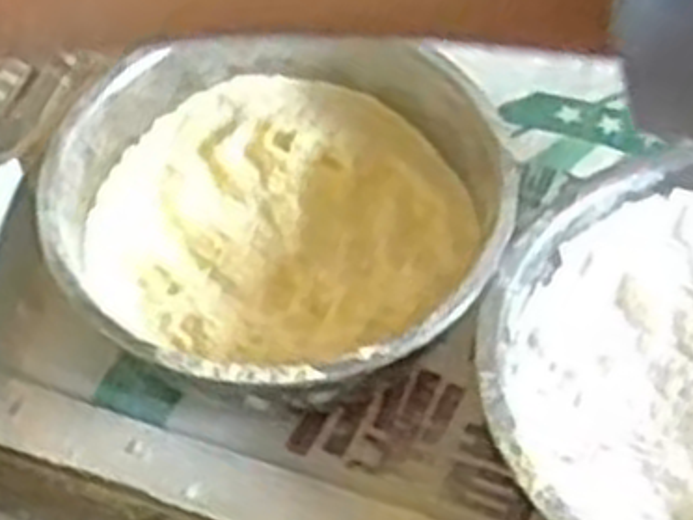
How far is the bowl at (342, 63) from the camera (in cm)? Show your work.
Endpoints: (36, 219), (515, 219)
Actual span: about 23.6 cm
Apparent span = 515 - 36 = 479 px
Focal length: about 1440 px
Distance from the camera = focal length * actual span / apparent span = 1440 * 23.6 / 479 = 70.9 cm
